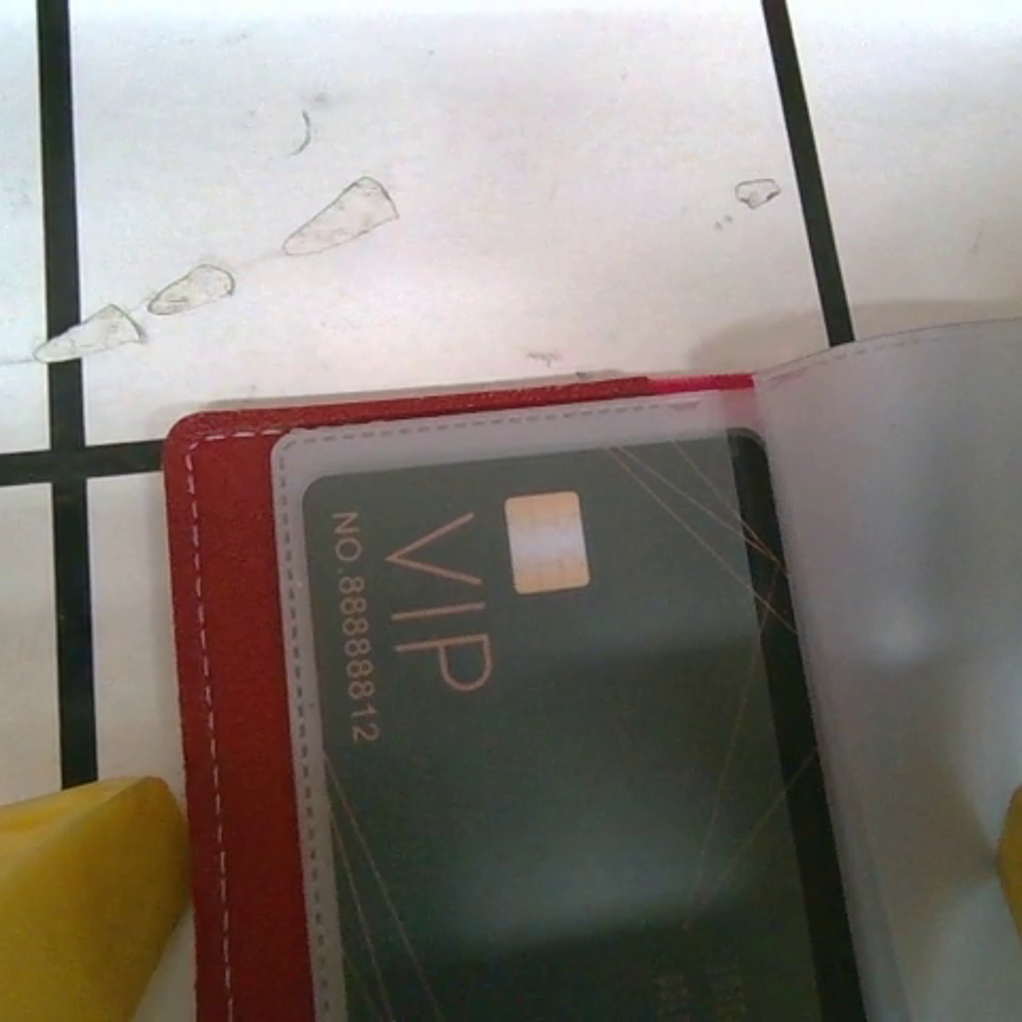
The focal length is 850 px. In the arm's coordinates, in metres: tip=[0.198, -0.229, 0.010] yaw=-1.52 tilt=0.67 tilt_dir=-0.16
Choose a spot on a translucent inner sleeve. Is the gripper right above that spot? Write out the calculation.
Translucent inner sleeve: pixel (963, 575)
Where the gripper would land: (587, 822)
Offset right in the image: about 0.042 m
Offset up in the image: about 0.027 m
Image right, in the arm's axes = (cos(yaw), sin(yaw)) = (cos(-1.52), sin(-1.52)) = (0.051, -0.999)
Image up, in the arm's axes = (-sin(yaw), cos(yaw)) = (0.999, 0.051)
Move = offset right * image right + offset up * image up = 0.042 * (0.051, -0.999) + 0.027 * (0.999, 0.051) = (0.029, -0.041) m
Target = tip + move = (0.198, -0.229) + (0.029, -0.041) = (0.227, -0.270) m
Length of the move = sqrt(0.029^2 + (-0.041)^2) = 0.050 m
Lined up (within 0.02 m)? 0.050 >= 0.02, so no
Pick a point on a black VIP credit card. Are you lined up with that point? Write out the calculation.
Black VIP credit card: pixel (558, 724)
Where the gripper would land: (587, 822)
Offset right in the image: about -0.004 m
Offset up in the image: about 0.011 m
Image right, in the arm's axes = (cos(yaw), sin(yaw)) = (cos(-1.52), sin(-1.52)) = (0.051, -0.999)
Image up, in the arm's axes = (-sin(yaw), cos(yaw)) = (0.999, 0.051)
Move = offset right * image right + offset up * image up = -0.004 * (0.051, -0.999) + 0.011 * (0.999, 0.051) = (0.011, 0.005) m
Target = tip + move = (0.198, -0.229) + (0.011, 0.005) = (0.209, -0.224) m
Length of the move = sqrt(0.011^2 + 0.005^2) = 0.012 m
Lined up (within 0.02 m)? 0.012 < 0.02, so yes
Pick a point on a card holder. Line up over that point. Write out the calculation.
Card holder: pixel (239, 703)
Where the gripper would land: (587, 822)
Offset right in the image: about -0.038 m
Offset up in the image: about 0.013 m
Image right, in the arm's axes = (cos(yaw), sin(yaw)) = (cos(-1.52), sin(-1.52)) = (0.051, -0.999)
Image up, in the arm's axes = (-sin(yaw), cos(yaw)) = (0.999, 0.051)
Move = offset right * image right + offset up * image up = -0.038 * (0.051, -0.999) + 0.013 * (0.999, 0.051) = (0.011, 0.039) m
Target = tip + move = (0.198, -0.229) + (0.011, 0.039) = (0.209, -0.190) m
Length of the move = sqrt(0.011^2 + 0.039^2) = 0.041 m
Lined up already (within 0.02 m)? 0.041 >= 0.02, so no
